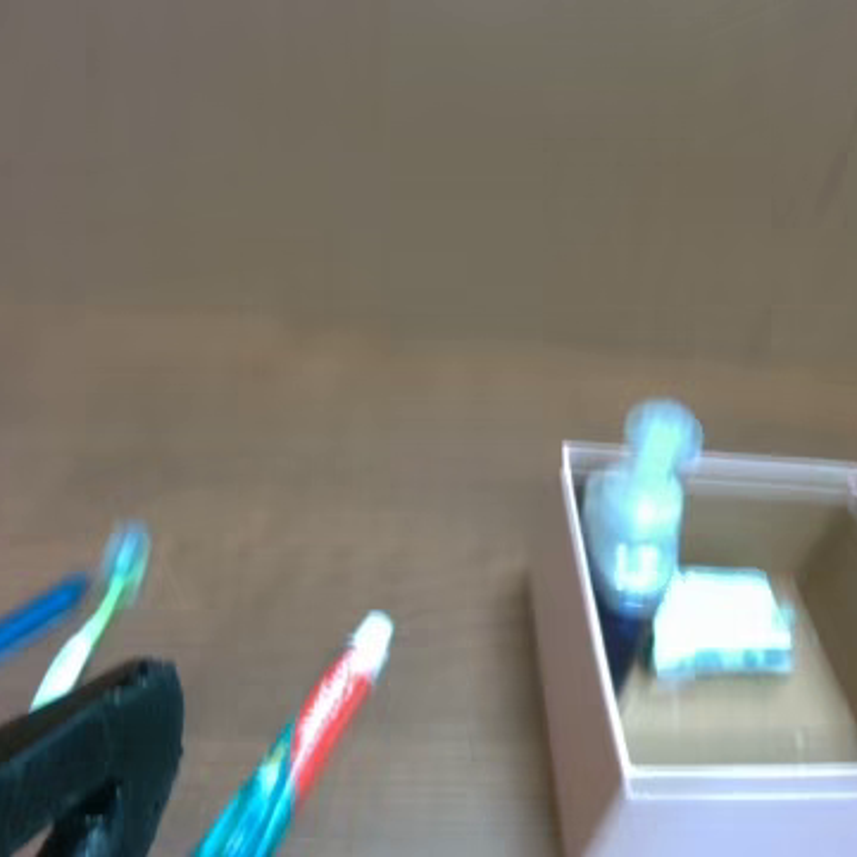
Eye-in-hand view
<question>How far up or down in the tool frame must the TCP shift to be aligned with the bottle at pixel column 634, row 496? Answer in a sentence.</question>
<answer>In the gripper's own frame, the vertical correction needed to align with the bottle at pixel column 634, row 496 is 114 millimetres down.</answer>
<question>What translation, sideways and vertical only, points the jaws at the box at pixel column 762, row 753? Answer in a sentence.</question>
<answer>The planar move that aligns the end effector with the box at pixel column 762, row 753 is 118 millimetres right and 268 millimetres down.</answer>
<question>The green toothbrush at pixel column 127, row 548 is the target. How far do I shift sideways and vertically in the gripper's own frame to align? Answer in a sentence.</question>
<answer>The alignment correction needed for the green toothbrush at pixel column 127, row 548 in the gripper's own frame is 240 millimetres left and 182 millimetres down.</answer>
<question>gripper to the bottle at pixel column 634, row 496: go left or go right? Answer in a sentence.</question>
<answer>The bottle at pixel column 634, row 496 lies to the gripper's right.</answer>
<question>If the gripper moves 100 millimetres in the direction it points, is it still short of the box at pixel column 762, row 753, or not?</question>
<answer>yep</answer>
